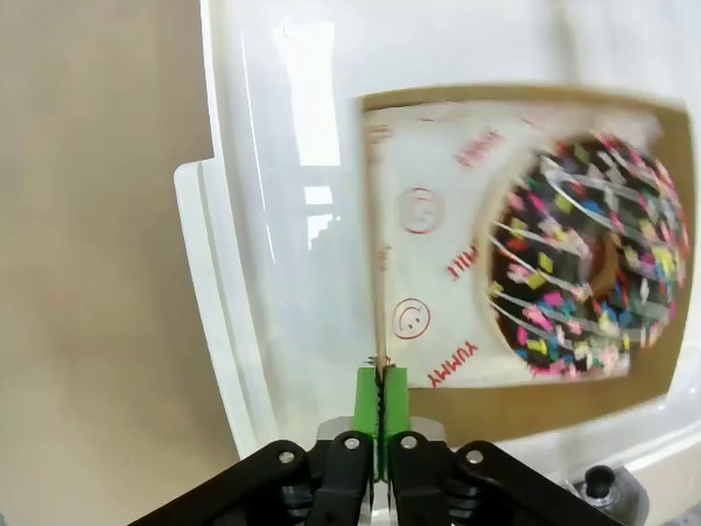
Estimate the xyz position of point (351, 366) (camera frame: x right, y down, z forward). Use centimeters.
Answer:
(0.0, 4.4, 17.5)

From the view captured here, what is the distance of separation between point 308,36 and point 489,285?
0.387 ft

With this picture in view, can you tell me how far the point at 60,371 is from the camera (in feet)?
0.596

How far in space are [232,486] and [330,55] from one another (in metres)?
0.145

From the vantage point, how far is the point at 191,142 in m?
0.161

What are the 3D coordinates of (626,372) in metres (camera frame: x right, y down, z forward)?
(0.119, 0.047, 0.151)

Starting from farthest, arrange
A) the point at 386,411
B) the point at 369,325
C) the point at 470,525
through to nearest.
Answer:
the point at 369,325 → the point at 386,411 → the point at 470,525

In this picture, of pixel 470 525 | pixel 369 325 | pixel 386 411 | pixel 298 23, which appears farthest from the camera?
pixel 369 325

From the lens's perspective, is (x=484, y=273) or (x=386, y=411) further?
(x=484, y=273)

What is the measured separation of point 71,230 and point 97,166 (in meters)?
0.033

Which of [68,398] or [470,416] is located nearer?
[470,416]

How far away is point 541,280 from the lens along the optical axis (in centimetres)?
14.8

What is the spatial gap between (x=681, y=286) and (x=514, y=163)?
8.9cm

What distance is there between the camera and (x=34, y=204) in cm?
16.4

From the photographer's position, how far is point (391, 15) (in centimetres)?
14.5

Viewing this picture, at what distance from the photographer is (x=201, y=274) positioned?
0.547 ft

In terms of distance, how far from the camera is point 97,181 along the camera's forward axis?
16.3 cm

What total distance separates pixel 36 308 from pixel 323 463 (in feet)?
0.576

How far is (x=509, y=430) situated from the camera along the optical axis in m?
0.156

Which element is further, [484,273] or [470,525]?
[484,273]

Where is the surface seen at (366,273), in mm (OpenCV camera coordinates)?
(6, 4, 167)

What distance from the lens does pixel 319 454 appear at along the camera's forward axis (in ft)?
0.326

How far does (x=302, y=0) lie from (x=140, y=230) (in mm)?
116
